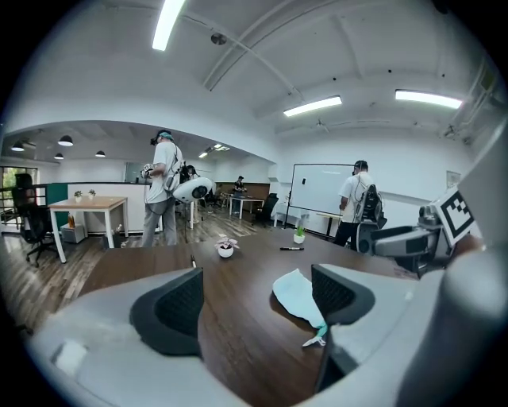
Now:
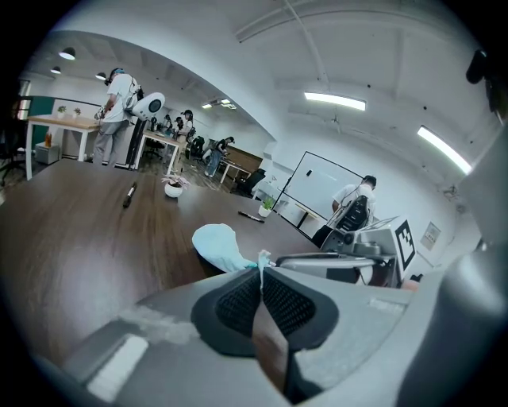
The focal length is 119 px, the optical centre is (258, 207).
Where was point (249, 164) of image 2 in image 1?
[259, 193]
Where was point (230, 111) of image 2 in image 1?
[225, 152]
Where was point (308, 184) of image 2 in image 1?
[322, 192]
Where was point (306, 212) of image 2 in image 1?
[330, 217]
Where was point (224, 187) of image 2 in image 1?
[244, 222]
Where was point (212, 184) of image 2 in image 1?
[233, 222]
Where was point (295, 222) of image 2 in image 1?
[323, 230]
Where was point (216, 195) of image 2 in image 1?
[254, 238]
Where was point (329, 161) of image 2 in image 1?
[331, 164]
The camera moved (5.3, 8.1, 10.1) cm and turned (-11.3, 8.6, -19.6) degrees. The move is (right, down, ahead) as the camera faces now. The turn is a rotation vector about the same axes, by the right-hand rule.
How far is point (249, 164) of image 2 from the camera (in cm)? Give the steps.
Match in image 1: (259, 193)
Lens distortion: small
Corrected for the turn = (259, 193) rotated by (11.3, -8.6, 19.6) degrees = (250, 167)
Shift in y = 167 − 164 = 3 px, too small to triangulate
Depth ≈ 410.0 cm
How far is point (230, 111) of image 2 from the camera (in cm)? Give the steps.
Match in image 1: (225, 152)
Lens distortion: too large to triangulate
Depth ≈ 437.2 cm
